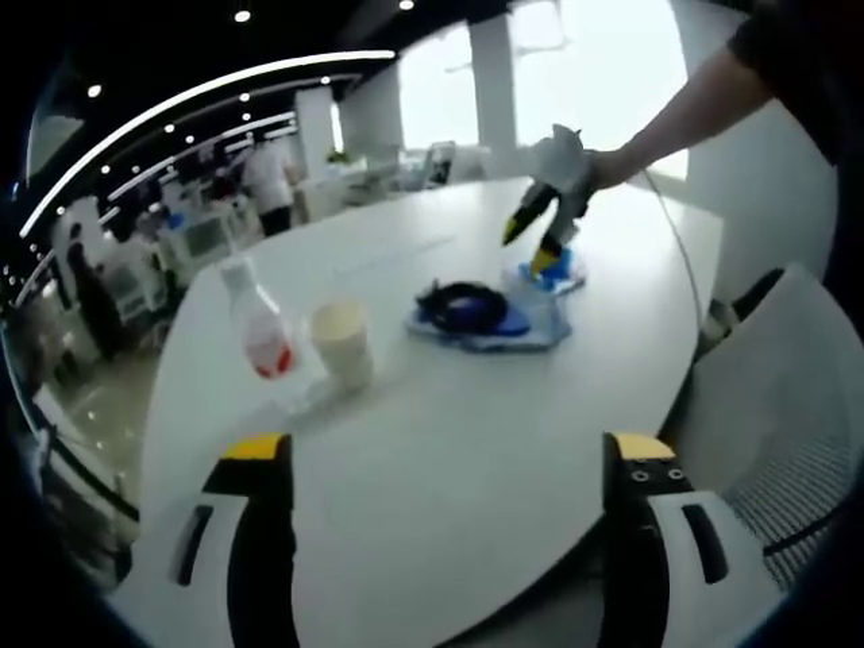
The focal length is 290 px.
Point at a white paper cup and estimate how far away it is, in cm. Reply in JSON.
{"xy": [338, 324], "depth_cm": 28.8}
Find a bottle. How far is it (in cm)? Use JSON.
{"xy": [259, 320], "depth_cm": 21.4}
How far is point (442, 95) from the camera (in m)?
2.96
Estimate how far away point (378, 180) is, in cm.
265.7
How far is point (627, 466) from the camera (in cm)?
7.5
